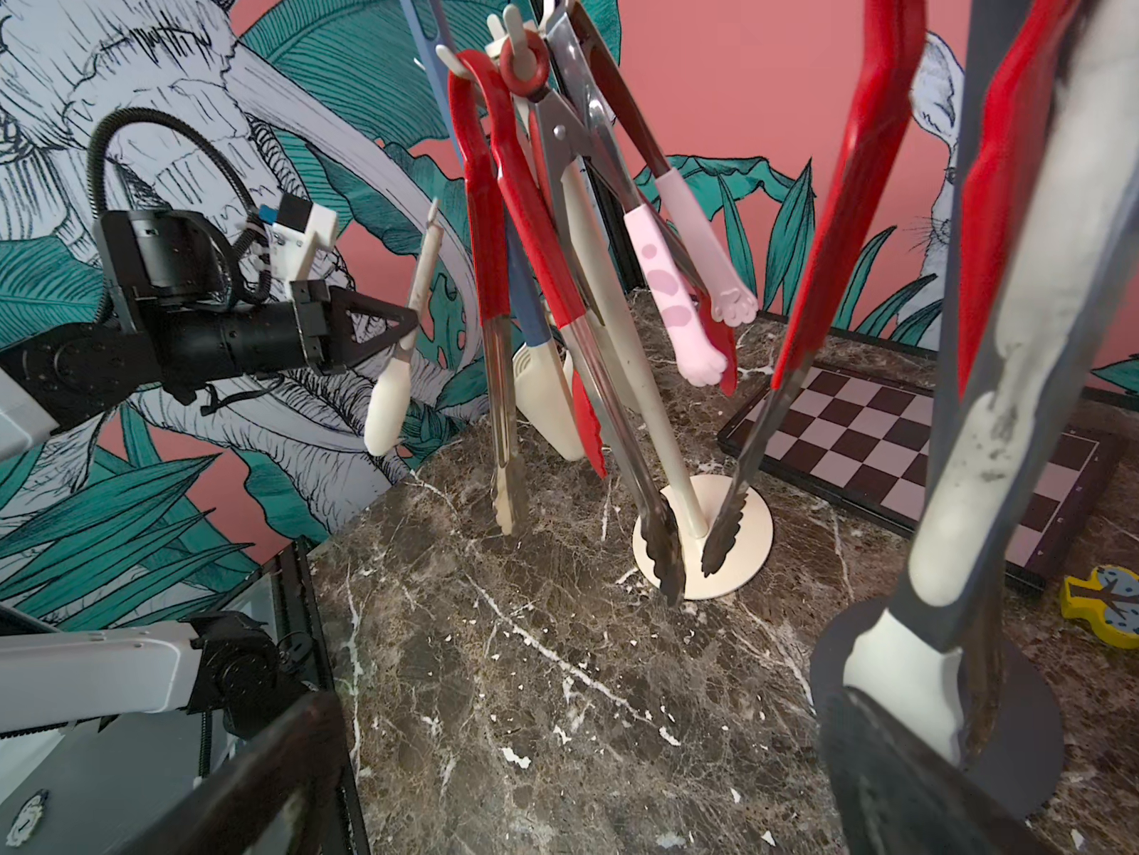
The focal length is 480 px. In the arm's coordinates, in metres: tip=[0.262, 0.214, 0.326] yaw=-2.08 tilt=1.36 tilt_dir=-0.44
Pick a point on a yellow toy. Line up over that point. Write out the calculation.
Yellow toy: pixel (1133, 610)
Going straight down, the gripper lands: below the image
Gap right in the image: about 0.283 m
Gap up in the image: about 0.135 m
Image right, in the arm's axes = (cos(yaw), sin(yaw)) = (cos(-2.08), sin(-2.08)) = (-0.487, -0.873)
Image up, in the arm's axes = (-sin(yaw), cos(yaw)) = (0.873, -0.487)
Move = gap right * image right + gap up * image up = 0.283 * (-0.487, -0.873) + 0.135 * (0.873, -0.487) = (-0.020, -0.313) m
New position = tip + move = (0.262, 0.214) + (-0.020, -0.313) = (0.242, -0.099) m
Distance to move = sqrt((-0.020)^2 + (-0.313)^2) = 0.314 m
Lined up to begin with (within 0.02 m)? 0.314 >= 0.02, so no
